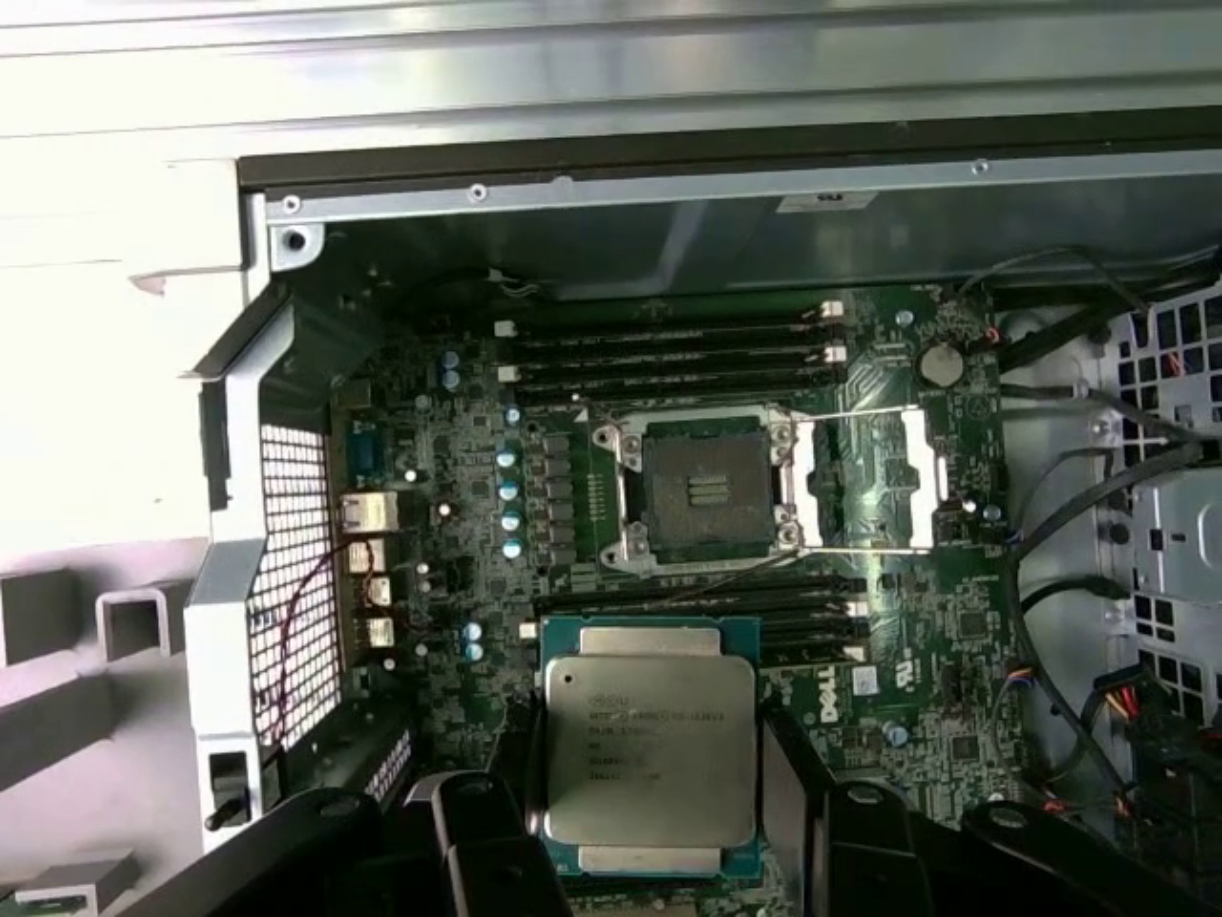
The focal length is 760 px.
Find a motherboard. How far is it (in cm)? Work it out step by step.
Pixel: (778, 463)
Opposite edges: (342, 574), (1000, 553)
Span in pixels = √((1000 − 342)² + (574 − 553)²) = 658 px
Physical span ≈ 30.1 cm
Depth = focal length × physical span / span in pixels = 760 × 30.1 / 658 = 34.8 cm
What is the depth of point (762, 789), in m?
0.15
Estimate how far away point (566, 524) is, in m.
0.35
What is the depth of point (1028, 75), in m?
0.38
